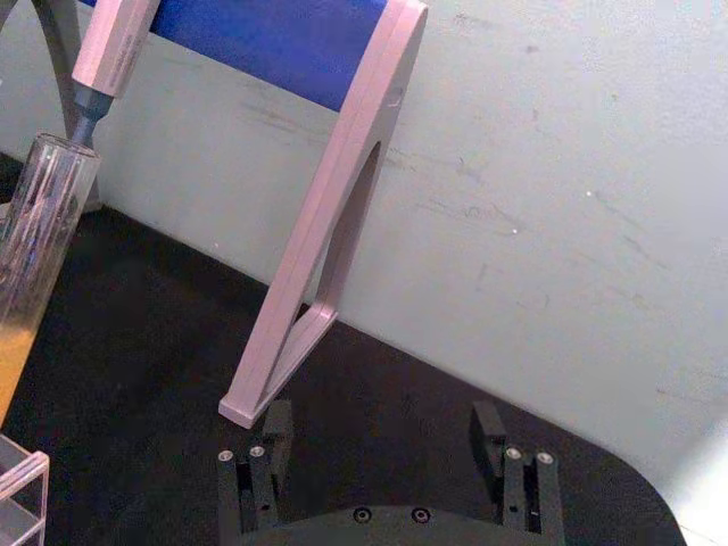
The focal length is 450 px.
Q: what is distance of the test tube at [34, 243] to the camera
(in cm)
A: 12.9 cm
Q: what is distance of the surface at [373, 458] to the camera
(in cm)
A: 31.4 cm
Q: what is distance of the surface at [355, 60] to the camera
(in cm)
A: 25.5 cm
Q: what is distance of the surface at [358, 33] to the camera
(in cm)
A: 25.2 cm
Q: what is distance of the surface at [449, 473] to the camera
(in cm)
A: 32.8 cm
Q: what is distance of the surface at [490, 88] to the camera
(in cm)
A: 35.3 cm
